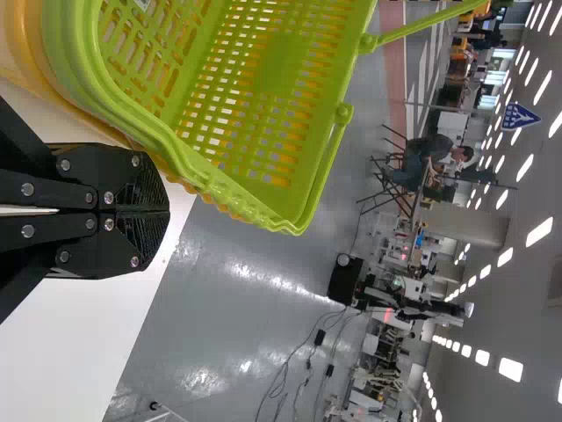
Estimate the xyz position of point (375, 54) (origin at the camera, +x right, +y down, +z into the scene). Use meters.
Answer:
(0.992, -1.693, 3.777)

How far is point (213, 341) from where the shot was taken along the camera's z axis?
2.11 metres

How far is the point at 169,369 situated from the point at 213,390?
2.052 ft

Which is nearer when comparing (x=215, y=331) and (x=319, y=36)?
(x=319, y=36)

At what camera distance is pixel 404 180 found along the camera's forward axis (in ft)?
15.02

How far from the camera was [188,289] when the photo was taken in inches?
68.70

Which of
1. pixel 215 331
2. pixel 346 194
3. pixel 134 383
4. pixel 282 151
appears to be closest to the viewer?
pixel 282 151

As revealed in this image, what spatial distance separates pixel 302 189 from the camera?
1.108 feet

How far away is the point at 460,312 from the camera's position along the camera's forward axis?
12.583ft

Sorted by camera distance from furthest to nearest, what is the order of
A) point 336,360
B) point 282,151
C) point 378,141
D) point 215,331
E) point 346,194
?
point 336,360, point 378,141, point 346,194, point 215,331, point 282,151

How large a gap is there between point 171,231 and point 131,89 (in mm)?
204

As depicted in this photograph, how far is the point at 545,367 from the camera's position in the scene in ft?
14.37

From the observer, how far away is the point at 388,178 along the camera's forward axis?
4.70m

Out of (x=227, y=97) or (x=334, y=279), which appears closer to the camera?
(x=227, y=97)

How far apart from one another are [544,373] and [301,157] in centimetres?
561.4

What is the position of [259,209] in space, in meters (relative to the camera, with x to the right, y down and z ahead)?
(-0.020, 0.001, 0.274)

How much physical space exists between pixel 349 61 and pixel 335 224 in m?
3.58

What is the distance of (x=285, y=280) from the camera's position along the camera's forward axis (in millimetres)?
2937

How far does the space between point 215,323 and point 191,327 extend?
23.4 cm

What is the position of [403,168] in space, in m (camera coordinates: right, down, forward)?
(1.585, -0.544, 4.625)

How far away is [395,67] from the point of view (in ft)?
15.60

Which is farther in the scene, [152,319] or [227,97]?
[152,319]

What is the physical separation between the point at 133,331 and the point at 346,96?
123.37 inches
